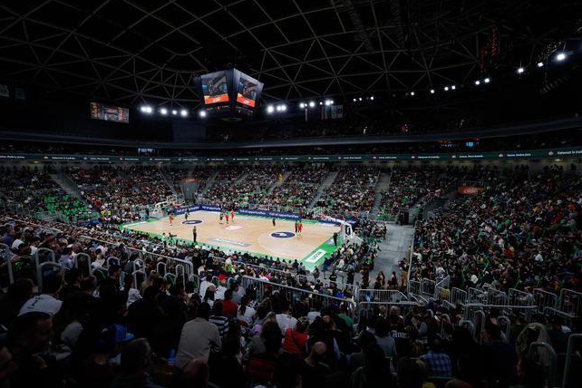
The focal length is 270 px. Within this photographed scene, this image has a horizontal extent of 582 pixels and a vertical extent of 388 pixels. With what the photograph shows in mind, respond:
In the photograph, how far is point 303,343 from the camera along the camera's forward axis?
4.14m

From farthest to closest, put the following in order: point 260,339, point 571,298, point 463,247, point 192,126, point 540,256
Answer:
point 192,126 > point 463,247 > point 540,256 > point 571,298 > point 260,339

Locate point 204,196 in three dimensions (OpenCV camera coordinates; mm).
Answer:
(-15149, 381, 46200)

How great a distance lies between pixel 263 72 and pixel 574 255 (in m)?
32.4

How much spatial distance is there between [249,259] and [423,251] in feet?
36.2

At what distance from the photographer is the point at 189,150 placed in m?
56.1

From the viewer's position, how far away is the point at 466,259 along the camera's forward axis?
15057 mm

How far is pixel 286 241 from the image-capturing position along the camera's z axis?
79.1ft

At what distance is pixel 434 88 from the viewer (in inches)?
1377

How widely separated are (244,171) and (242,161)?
3804 millimetres

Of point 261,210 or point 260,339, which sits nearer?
point 260,339

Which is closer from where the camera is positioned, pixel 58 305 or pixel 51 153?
pixel 58 305

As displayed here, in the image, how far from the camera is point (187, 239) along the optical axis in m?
24.7

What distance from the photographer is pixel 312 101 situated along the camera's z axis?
43.0 metres

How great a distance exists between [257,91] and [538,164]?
99.7 feet

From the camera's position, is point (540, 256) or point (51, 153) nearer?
point (540, 256)

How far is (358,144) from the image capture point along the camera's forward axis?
44.5 meters

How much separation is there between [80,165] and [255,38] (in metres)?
34.9

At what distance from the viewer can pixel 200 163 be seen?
190 ft

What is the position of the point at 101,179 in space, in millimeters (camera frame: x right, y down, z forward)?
(-28631, -2139, 39688)

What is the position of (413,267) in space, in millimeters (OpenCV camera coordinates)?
(6916, 4166, 15219)

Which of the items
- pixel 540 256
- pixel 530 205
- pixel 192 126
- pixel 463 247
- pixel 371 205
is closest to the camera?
pixel 540 256

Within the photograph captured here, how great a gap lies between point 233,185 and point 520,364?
46.7 metres
